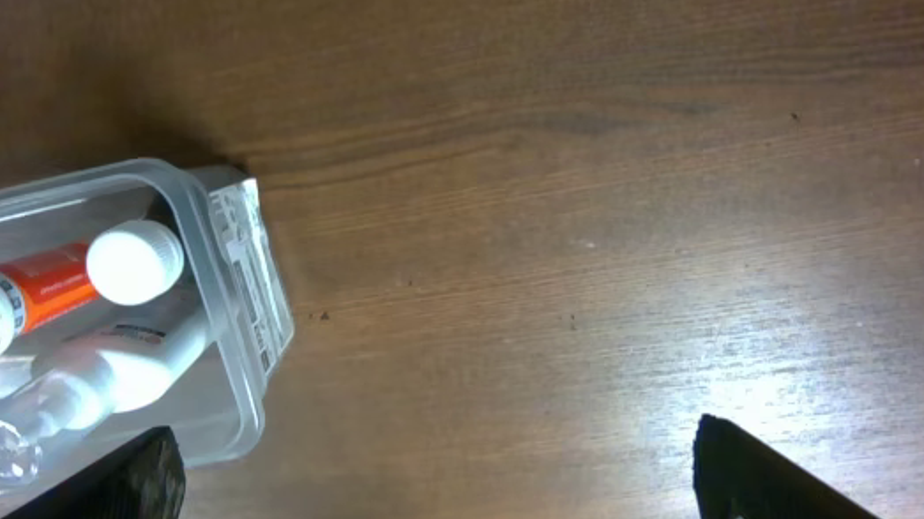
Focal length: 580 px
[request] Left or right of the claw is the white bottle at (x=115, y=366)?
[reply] Left.
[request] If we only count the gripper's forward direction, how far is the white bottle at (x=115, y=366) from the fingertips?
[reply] 125 mm.
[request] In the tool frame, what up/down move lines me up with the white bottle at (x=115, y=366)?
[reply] Down 73 mm.
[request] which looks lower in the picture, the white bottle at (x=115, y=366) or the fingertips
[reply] The fingertips.
